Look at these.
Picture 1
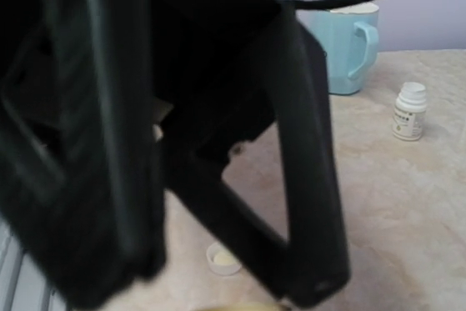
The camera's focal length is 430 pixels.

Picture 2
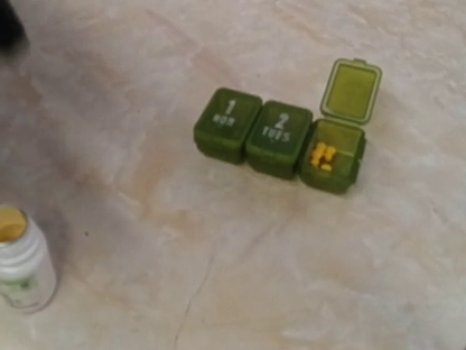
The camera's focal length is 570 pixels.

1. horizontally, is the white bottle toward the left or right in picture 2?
left
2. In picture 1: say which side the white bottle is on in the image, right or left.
right
